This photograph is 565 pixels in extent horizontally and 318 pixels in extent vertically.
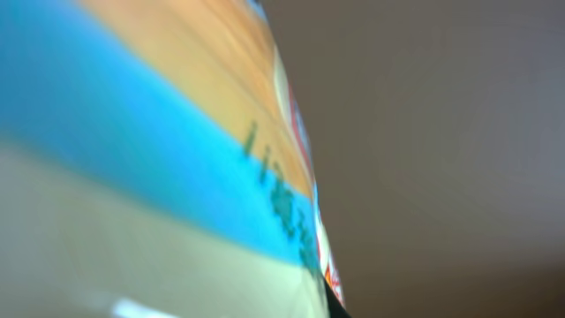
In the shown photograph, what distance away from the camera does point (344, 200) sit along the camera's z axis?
0.410 meters

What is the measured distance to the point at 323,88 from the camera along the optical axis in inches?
12.69

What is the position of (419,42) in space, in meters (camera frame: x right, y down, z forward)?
(0.148, -0.122, 0.301)

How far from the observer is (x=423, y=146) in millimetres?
366

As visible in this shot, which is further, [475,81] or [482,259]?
[482,259]

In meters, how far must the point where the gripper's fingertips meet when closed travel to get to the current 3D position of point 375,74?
0.276

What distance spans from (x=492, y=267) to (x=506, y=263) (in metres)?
0.022

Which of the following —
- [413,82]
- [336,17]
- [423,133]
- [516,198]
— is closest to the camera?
[336,17]

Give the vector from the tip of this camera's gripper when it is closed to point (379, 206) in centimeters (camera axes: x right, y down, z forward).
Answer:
(14.6, 3.5, 32.4)

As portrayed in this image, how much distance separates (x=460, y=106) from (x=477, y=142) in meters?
0.063

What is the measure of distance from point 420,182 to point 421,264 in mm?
185

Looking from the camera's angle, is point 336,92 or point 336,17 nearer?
point 336,17

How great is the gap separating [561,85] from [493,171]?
0.124m

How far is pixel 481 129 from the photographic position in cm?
35.6

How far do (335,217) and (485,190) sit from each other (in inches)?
8.49

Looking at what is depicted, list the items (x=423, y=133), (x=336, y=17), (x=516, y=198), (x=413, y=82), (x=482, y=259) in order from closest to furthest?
(x=336, y=17)
(x=413, y=82)
(x=423, y=133)
(x=516, y=198)
(x=482, y=259)

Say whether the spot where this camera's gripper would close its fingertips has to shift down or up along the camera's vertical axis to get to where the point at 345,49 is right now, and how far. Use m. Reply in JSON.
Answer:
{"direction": "up", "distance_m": 0.149}

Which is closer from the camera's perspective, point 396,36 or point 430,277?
point 396,36

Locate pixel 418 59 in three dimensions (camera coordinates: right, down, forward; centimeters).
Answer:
(15.0, -10.7, 31.0)

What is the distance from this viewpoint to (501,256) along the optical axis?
48.2 centimetres

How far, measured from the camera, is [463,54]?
1.012ft

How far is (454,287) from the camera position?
1.730 ft

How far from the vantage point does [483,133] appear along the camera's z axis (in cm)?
35.9

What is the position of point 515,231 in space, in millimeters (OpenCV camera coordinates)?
(375, 117, 452)

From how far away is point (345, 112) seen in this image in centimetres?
33.8

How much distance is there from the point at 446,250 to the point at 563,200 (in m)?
0.178
